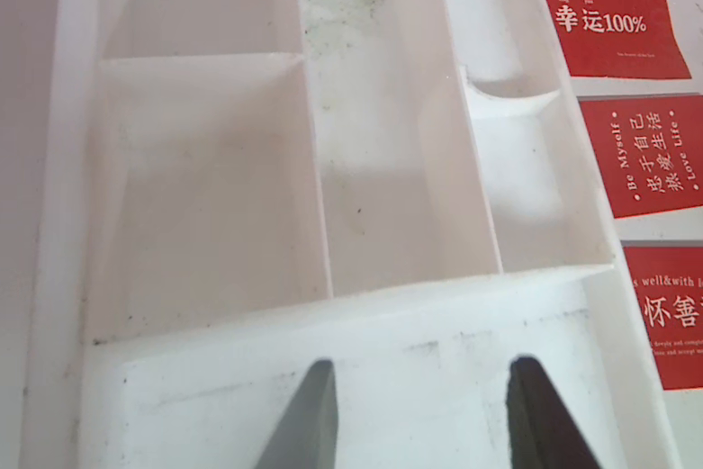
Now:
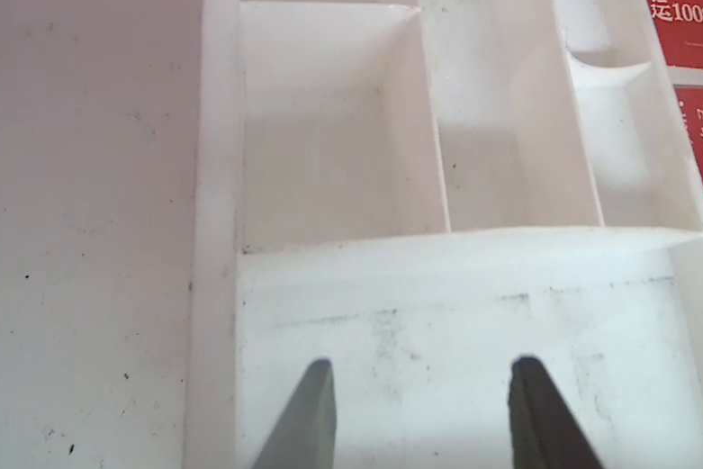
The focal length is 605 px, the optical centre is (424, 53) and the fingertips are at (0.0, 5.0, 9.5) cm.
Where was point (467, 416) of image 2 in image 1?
out of view
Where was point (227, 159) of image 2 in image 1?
[72, 243]
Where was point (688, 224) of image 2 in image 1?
[596, 257]
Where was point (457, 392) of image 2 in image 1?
[362, 453]
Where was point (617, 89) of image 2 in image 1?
[529, 118]
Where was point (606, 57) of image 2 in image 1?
[517, 85]
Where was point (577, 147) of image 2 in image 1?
[476, 188]
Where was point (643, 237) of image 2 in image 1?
[550, 275]
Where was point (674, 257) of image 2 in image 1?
[588, 289]
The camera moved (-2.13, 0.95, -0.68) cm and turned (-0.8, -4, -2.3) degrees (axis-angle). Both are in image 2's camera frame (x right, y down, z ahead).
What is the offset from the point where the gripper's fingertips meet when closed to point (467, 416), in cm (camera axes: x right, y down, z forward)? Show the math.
Same point in image 1: out of view, so can't triangulate
Estimated depth ≈ 19.1 cm
Right of the camera ≈ 1.4 cm
Down from the camera ≈ 10.8 cm
Offset = (right, down, depth) − fingertips = (1.4, 10.8, 19.1) − (0.0, 5.0, 9.5) = (1.4, 5.8, 9.6) cm
Between the fingers? no
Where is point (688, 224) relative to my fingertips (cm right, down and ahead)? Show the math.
Same point in image 1: (596, 257)
Lens distortion: small
With the camera's turn undone = (596, 257) rotated by (0.8, 4, 2.3) degrees = (633, 260)
Parallax in x = 633 − 688 = -55 px
Pixels from centre = 633 − 424 = 209 px
Depth = (focal length × move right − pixels from centre × move ahead) ÷ parallax = (605 × (-2.13) − 209 × (-0.68)) ÷ (-55) = (-1288.65 − (-142.12)) ÷ (-55) = -1146.53 ÷ (-55) = 20.8 cm
Right of the camera ≈ 9.1 cm
Down from the camera ≈ 5.6 cm
Offset = (right, down, depth) − fingertips = (9.1, 5.6, 20.8) − (0.0, 5.0, 9.5) = (9.1, 0.6, 11.3) cm
Between the fingers? no
